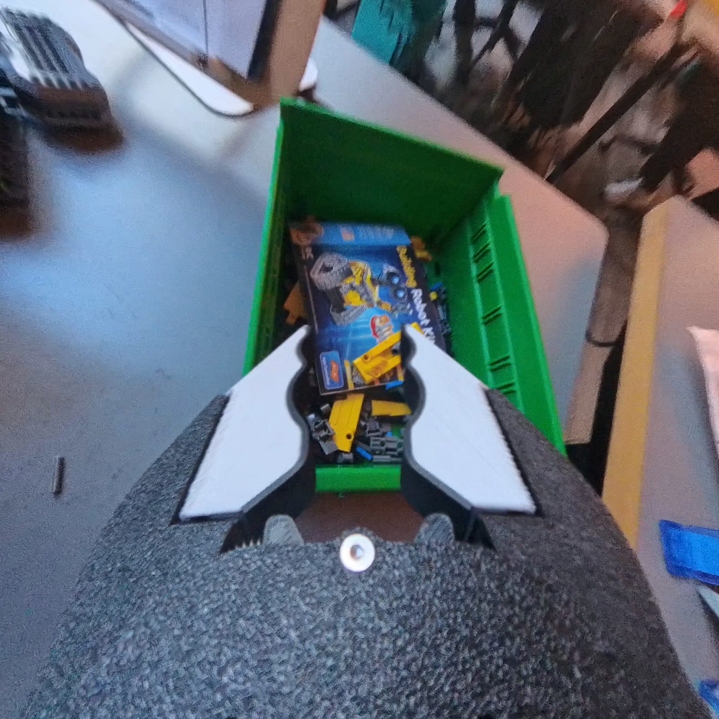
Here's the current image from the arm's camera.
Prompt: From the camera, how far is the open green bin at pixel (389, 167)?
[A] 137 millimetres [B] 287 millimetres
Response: [B]

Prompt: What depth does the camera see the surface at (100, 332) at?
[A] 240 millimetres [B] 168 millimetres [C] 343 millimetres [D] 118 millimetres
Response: [A]

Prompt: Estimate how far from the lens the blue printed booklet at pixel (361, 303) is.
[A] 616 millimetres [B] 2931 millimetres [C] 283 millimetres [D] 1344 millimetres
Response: [C]

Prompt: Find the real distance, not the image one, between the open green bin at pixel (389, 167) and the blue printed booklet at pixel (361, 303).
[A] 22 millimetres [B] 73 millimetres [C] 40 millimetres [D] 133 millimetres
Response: [D]

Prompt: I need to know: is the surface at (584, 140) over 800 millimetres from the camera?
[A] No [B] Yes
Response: [B]

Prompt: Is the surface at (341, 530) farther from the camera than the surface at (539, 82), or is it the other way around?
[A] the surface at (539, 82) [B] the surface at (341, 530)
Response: [A]

